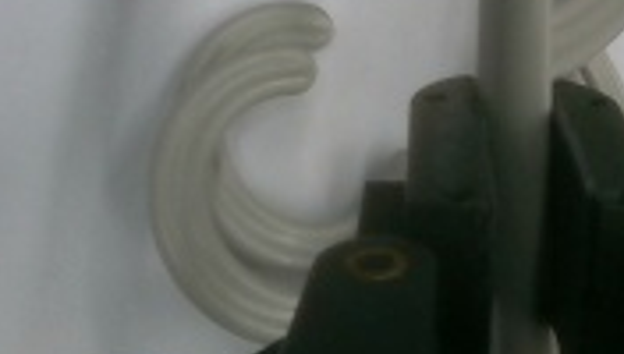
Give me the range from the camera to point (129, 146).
From the lens, point (129, 146) is about 17.7cm away.
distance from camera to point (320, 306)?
Along the camera's viewing axis, point (320, 306) is 6.8cm out.
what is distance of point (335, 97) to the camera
From the lens, point (335, 97) is about 19.7cm away.
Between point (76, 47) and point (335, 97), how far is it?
The estimated distance from point (76, 47) to point (335, 97) is 6.1cm.
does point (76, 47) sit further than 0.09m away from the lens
Yep
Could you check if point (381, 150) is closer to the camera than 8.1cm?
Nope
